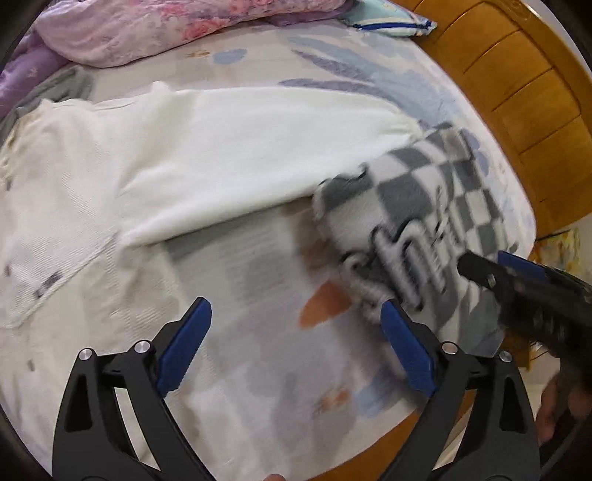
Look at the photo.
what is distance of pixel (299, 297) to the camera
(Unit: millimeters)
210 mm

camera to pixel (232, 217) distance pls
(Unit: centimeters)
19.5 cm

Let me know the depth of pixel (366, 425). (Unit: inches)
7.4 in

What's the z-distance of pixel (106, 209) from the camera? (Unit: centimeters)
16.0 cm

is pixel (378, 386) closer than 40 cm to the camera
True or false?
true

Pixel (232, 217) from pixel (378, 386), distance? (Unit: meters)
0.238 m

